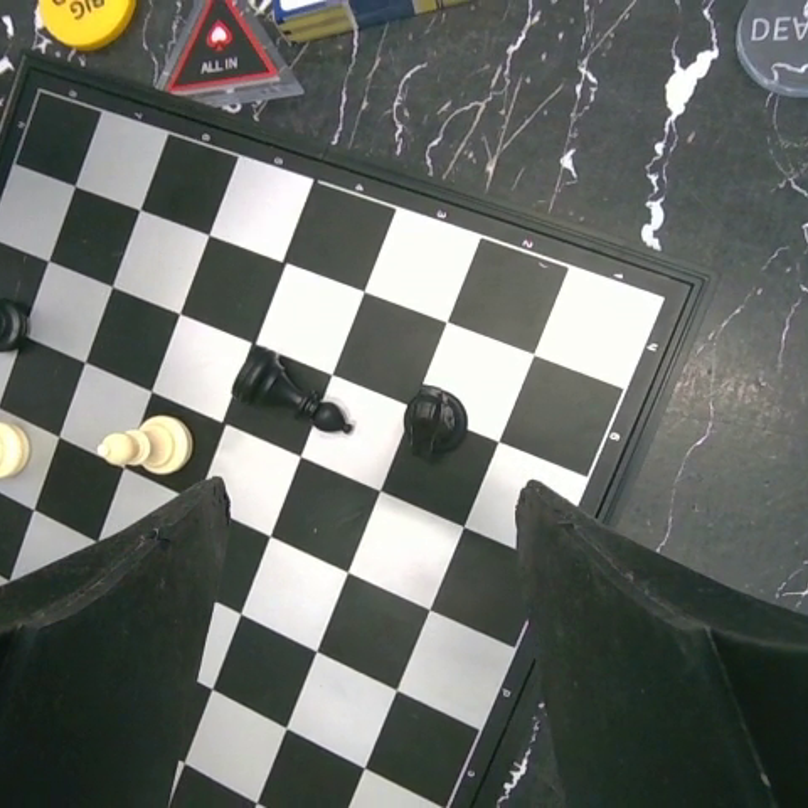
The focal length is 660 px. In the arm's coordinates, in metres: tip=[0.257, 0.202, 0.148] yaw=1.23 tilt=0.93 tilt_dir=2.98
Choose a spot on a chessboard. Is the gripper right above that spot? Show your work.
Chessboard: pixel (165, 239)
Where the gripper would land: (436, 474)
Offset right in the picture ≈ -0.115 m
Offset up in the picture ≈ 0.098 m
Picture right, in the arm's axes = (cos(yaw), sin(yaw)) = (cos(1.23), sin(1.23)) = (0.334, 0.942)
Picture up, in the arm's axes = (-sin(yaw), cos(yaw)) = (-0.942, 0.334)
Move = offset right × picture right + offset up × picture up = -0.115 × (0.334, 0.942) + 0.098 × (-0.942, 0.334) = (-0.131, -0.076) m
Target = tip + move = (0.257, 0.202) + (-0.131, -0.076) = (0.126, 0.126) m
Distance to move = √((-0.131)² + (-0.076)²) = 0.151 m
Lined up (within 0.02 m)? 0.151 ≥ 0.02, so no
